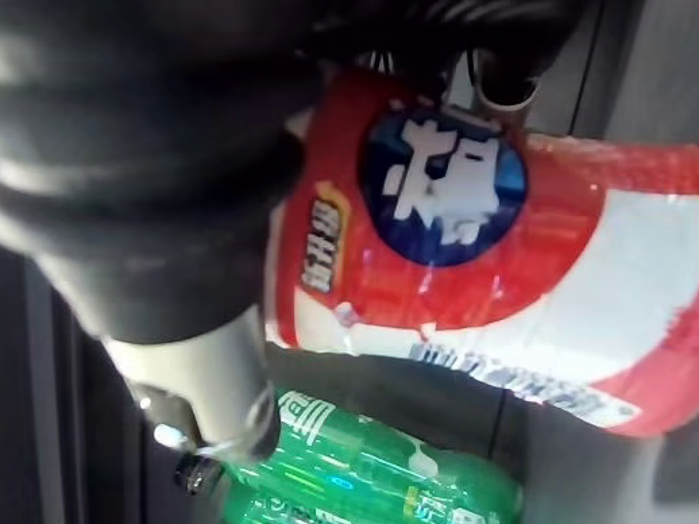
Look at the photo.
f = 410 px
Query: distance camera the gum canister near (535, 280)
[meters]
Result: approx. 0.076 meters
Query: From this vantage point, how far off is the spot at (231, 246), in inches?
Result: approx. 2.4 inches
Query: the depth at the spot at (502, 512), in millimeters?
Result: approx. 248 millimeters
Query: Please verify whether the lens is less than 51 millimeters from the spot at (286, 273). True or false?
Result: false
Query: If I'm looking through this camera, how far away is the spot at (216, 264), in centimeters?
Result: approx. 6.2 centimeters
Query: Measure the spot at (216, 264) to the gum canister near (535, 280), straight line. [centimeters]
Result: approx. 5.7 centimeters
